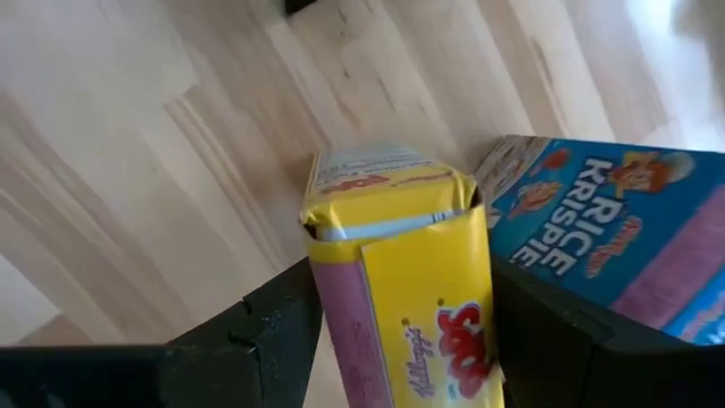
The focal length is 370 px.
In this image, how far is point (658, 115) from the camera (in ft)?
0.737

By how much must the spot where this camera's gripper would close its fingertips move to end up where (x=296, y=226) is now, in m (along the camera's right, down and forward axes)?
(-0.050, -0.007, 0.091)

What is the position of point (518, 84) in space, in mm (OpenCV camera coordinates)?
(83, -67, 205)

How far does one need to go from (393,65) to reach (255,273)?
0.134 metres

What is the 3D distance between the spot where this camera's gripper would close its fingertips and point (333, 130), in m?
0.105

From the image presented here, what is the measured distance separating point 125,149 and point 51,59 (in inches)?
1.85

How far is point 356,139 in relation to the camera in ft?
0.642

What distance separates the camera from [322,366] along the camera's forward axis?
223 millimetres

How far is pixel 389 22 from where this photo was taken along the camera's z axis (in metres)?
0.185

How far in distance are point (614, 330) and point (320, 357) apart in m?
0.188

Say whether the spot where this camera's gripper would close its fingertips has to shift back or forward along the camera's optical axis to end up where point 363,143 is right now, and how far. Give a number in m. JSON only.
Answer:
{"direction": "forward", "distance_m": 0.085}

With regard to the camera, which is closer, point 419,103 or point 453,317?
point 453,317

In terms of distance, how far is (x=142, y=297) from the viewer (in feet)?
0.639

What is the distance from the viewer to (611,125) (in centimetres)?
22.1

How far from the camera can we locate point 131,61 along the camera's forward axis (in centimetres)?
16.9

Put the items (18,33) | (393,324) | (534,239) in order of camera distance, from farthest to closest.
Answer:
(18,33)
(534,239)
(393,324)

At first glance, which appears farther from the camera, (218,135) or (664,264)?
(218,135)

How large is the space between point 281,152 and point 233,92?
3.7cm

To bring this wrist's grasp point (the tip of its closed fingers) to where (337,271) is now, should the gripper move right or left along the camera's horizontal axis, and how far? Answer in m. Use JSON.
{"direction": "left", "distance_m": 0.017}

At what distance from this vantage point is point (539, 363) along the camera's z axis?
73mm

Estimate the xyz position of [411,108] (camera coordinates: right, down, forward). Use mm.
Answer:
(23, -52, 197)

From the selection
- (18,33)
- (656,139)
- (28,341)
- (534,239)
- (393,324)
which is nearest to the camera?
(393,324)

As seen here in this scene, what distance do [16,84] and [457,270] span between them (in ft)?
0.679

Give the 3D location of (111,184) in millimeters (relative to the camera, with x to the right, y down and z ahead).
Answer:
(-127, -10, 180)

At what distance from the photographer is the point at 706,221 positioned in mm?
89

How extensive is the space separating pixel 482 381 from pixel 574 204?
2.96 inches

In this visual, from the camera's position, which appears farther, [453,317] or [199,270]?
[199,270]
